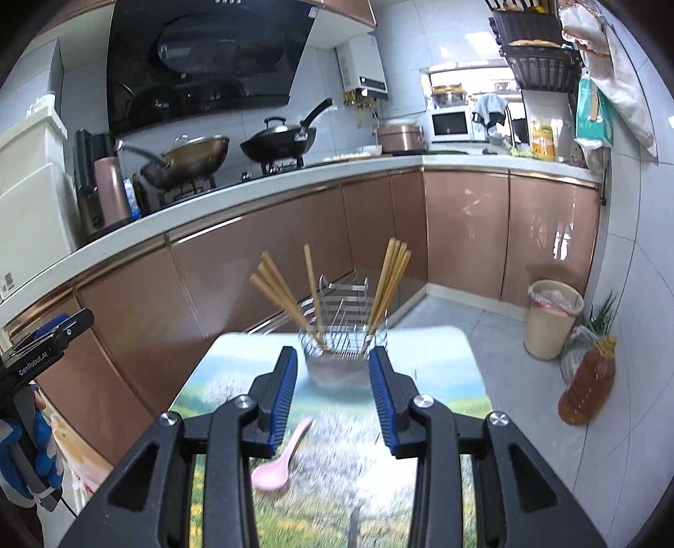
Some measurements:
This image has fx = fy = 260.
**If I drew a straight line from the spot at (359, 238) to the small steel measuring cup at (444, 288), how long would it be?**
no small steel measuring cup in view

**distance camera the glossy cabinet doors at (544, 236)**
0.849 m

